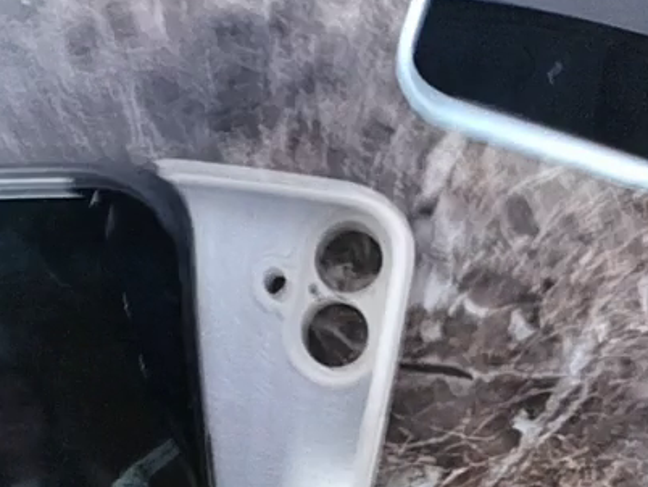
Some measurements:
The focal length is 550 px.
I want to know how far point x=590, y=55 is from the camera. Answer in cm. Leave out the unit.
11
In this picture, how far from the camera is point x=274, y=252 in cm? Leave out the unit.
14
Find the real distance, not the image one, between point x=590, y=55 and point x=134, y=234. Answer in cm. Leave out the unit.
12
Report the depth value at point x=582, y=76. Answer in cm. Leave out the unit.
11
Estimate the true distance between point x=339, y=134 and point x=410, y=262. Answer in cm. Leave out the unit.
4
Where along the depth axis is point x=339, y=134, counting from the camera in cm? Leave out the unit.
13
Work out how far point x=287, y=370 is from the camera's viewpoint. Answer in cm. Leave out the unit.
13
